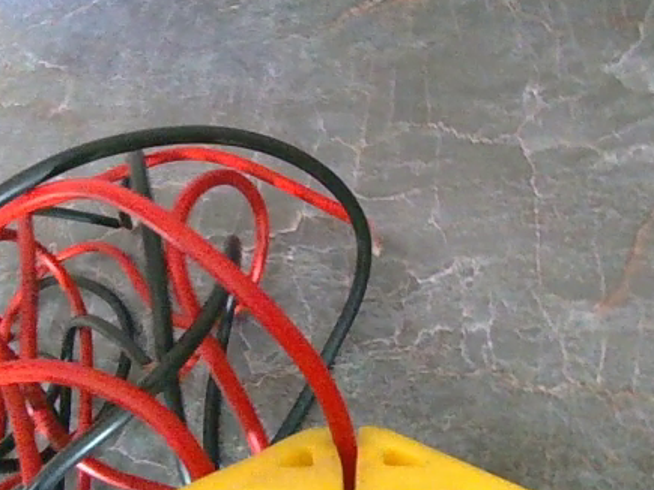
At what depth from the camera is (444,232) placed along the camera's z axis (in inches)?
5.13

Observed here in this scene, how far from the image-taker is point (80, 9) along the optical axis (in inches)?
10.26

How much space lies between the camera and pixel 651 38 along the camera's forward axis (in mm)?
119

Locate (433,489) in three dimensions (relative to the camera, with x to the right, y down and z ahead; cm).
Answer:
(1.3, 3.0, 7.1)

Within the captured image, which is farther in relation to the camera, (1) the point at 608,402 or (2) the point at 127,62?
(2) the point at 127,62

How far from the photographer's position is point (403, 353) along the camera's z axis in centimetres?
12.6

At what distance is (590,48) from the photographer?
126 millimetres

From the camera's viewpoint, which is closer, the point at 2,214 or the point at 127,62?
the point at 2,214

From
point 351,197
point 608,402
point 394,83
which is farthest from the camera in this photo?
point 394,83

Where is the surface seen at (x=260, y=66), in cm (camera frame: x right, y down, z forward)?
(-2.0, -5.5, 18.3)

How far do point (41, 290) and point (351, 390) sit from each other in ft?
0.413

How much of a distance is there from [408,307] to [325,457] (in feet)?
0.179

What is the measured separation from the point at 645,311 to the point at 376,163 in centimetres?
7.0

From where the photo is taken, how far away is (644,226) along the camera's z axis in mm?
108

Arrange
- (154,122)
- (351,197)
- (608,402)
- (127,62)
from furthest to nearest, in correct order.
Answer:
1. (127,62)
2. (154,122)
3. (351,197)
4. (608,402)

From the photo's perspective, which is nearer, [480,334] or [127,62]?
[480,334]

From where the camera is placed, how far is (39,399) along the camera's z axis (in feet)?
0.443

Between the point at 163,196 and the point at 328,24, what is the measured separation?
73 millimetres

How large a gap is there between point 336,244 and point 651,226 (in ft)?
0.229

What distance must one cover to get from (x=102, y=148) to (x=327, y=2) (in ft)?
0.320

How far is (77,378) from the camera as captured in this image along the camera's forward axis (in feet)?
0.283

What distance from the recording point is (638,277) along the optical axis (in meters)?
0.106

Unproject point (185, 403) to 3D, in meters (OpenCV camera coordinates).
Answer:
(-0.036, 0.041, 0.153)
